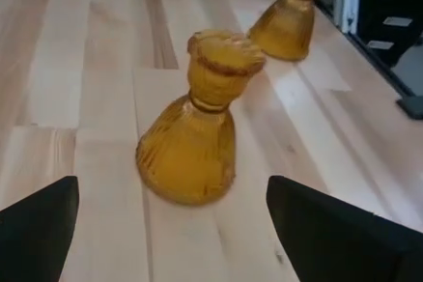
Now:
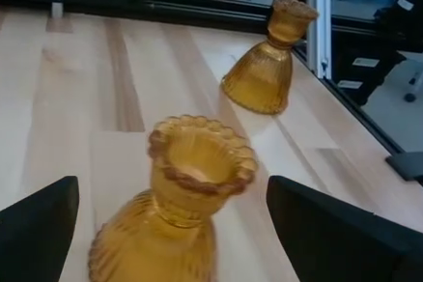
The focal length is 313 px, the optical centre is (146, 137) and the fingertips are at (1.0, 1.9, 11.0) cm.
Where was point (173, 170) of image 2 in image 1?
[205, 59]
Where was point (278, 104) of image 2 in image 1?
[299, 52]
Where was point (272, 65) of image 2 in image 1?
[295, 15]
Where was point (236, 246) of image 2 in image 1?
[252, 155]
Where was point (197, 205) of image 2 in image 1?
[222, 87]
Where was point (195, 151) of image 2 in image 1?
[222, 53]
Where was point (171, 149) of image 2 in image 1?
[204, 50]
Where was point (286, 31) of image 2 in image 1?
out of view
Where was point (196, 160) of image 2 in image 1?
[221, 60]
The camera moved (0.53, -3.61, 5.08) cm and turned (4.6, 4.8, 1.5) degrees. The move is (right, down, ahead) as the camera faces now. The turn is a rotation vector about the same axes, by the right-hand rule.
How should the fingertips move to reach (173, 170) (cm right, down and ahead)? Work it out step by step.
Same point in image 1: (205, 59)
Lens distortion: small
With the camera's turn undone = (205, 59) rotated by (-4.6, -4.8, -1.5) degrees = (176, 85)
Disparity in y = 85 - 170 = -85 px
Pixels from centre = 85 - 137 = -52 px
Depth = (focal length * move down - pixels from centre * move ahead) / disparity = (313 * (-3.61) - (-52) * 5.08) / (-85) = (-1129.93 - (-264.16)) / (-85) = -865.77 / (-85) = 10.2 cm
Right of the camera = (x - centre x) * depth / focal length = (173 - 146) * 10.2 / 313 = 0.9 cm
Down from the camera = (y - centre y) * depth / focal length = (170 - 137) * 10.2 / 313 = 1.1 cm
Offset = (right, down, depth) - fingertips = (0.9, 1.1, 10.2) - (1.0, 1.9, 11.0) = (-0.1, -0.8, -0.8) cm
Is that point where the fingertips would close? maybe
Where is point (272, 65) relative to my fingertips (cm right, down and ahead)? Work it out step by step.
Same point in image 1: (295, 15)
Lens distortion: small
With the camera's turn undone = (295, 15) rotated by (-4.6, -4.8, -1.5) degrees = (258, 43)
Disparity in y = 43 - 65 = -22 px
Pixels from centre = 43 - 137 = -94 px
Depth = (focal length * move down - pixels from centre * move ahead) / disparity = (313 * (-3.61) - (-94) * 5.08) / (-22) = (-1129.93 - (-477.52)) / (-22) = -652.41 / (-22) = 29.7 cm
Right of the camera = (x - centre x) * depth / focal length = (272 - 146) * 29.7 / 313 = 12.0 cm
Down from the camera = (y - centre y) * depth / focal length = (65 - 137) * 29.7 / 313 = -6.8 cm
Offset = (right, down, depth) - fingertips = (12.0, -6.8, 29.7) - (1.0, 1.9, 11.0) = (11.0, -8.7, 18.7) cm
Is that point where the fingertips would close? no
